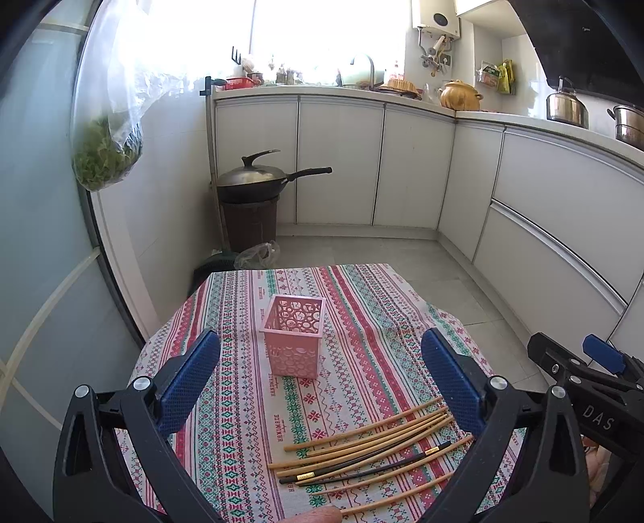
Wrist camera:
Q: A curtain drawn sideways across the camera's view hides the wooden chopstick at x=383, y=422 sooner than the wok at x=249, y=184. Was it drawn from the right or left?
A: right
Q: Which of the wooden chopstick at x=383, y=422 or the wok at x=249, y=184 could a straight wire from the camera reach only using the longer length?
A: the wok
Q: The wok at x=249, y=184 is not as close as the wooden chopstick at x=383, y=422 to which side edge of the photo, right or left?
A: right
